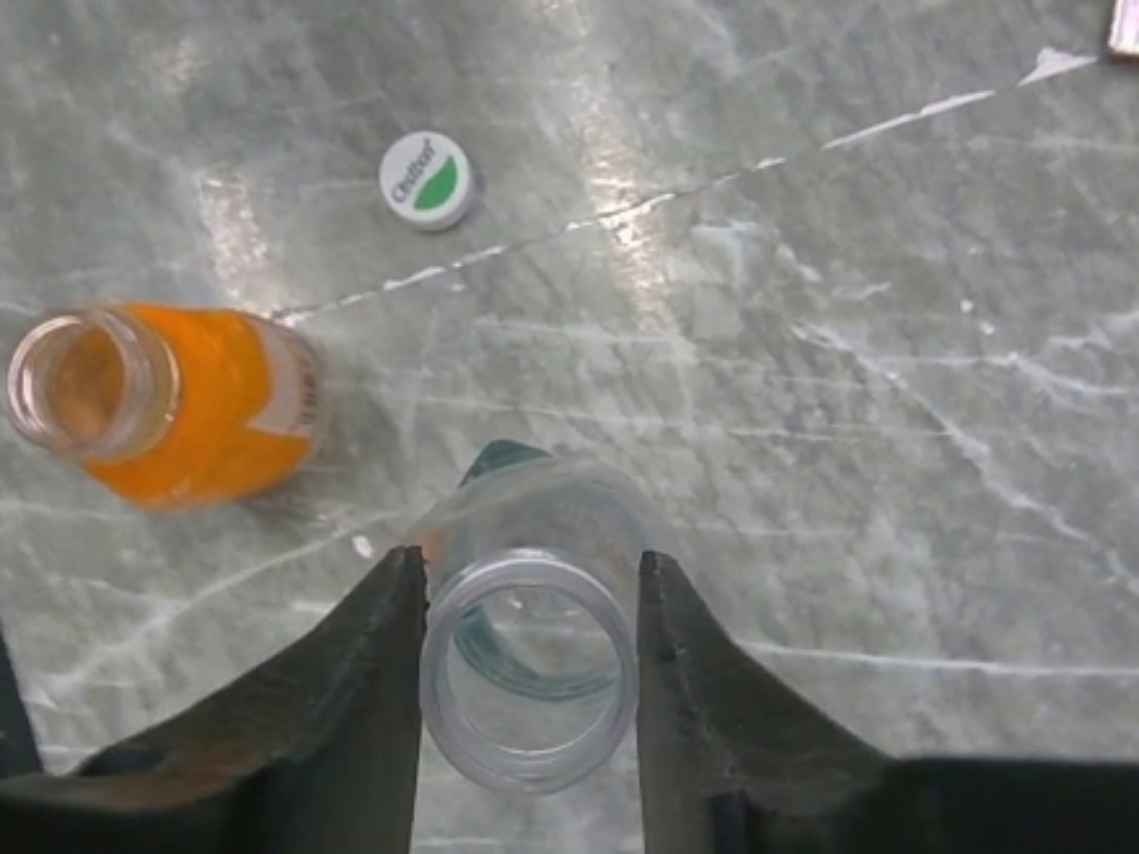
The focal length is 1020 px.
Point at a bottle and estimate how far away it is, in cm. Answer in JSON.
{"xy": [182, 405], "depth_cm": 26.4}
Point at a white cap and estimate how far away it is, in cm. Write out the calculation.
Pixel: (425, 177)
Endpoints: (392, 145), (464, 216)
Size in the image = sqrt((464 - 392)**2 + (216 - 145)**2) = 101 px
Real size ~ 3.5 cm
Depth = focal length * real size / size in the image = 1020 * 3.5 / 101 = 35.3 cm
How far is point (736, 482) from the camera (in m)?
0.355
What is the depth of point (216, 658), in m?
0.360
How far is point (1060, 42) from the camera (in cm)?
35.4
